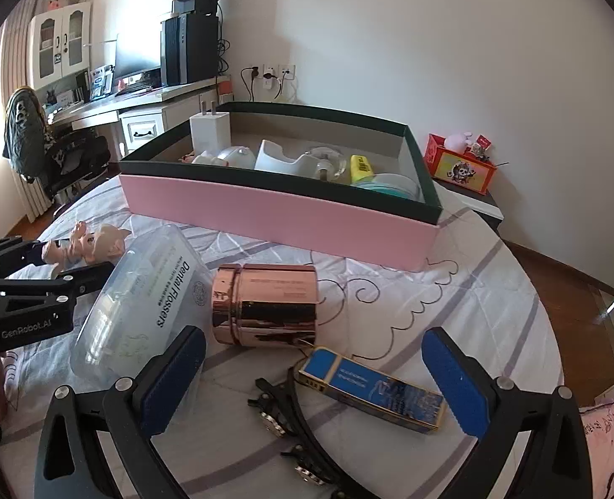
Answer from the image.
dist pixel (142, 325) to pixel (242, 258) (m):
0.10
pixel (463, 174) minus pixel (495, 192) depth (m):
-0.17
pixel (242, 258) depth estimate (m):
0.19
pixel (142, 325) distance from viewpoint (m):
0.09
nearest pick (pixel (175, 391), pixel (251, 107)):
pixel (175, 391)
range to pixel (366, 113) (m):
1.15
